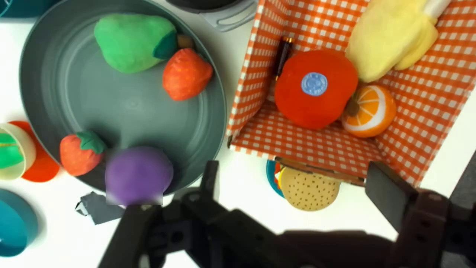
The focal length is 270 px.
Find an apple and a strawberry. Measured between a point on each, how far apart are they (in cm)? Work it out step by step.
Apple: pixel (316, 89), depth ≈ 25.6 cm
Strawberry: pixel (186, 75), depth ≈ 28.1 cm
Offset across the image ≈ 12.8 cm
Depth offset = 28.1 - 25.6 = 2.5 cm
Straight-line distance = √(offset across the image² + depth offset²) = √(12.8² + 2.5²) = 13.0 cm
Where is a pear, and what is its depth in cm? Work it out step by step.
Location: (129, 42)
Edges: (97, 43), (177, 43)
Size in pixels = 177 - 97 = 80 px
Real size ≈ 7.8 cm
Distance from the camera = focal length · real size / size in pixels = 270 · 7.8 / 80 = 26.3 cm
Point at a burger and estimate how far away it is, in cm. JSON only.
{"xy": [308, 188], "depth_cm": 29.6}
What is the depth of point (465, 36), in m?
0.23
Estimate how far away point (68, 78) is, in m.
0.34
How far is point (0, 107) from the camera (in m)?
0.38
